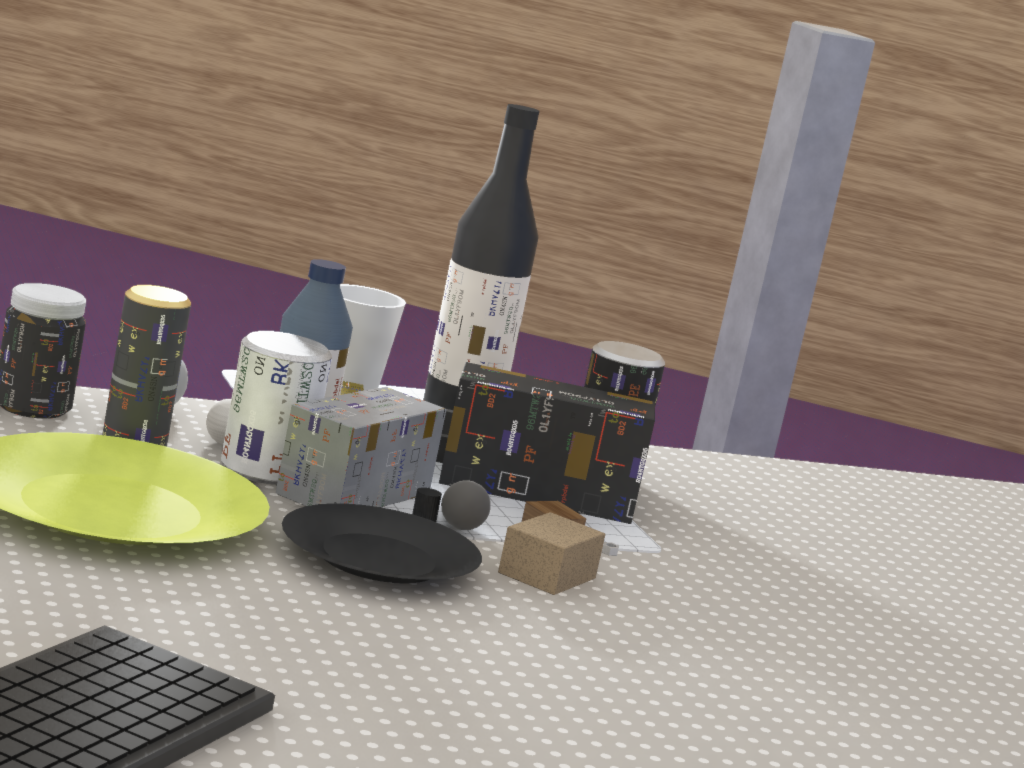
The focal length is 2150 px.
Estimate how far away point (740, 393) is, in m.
3.490
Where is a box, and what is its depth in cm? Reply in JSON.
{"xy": [551, 553], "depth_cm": 162.4}
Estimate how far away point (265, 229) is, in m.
5.381
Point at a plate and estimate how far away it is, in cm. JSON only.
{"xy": [124, 490], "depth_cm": 164.7}
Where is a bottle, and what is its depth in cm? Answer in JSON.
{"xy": [488, 267], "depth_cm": 196.8}
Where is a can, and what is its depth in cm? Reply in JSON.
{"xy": [147, 364], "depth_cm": 171.2}
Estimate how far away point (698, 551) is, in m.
1.803
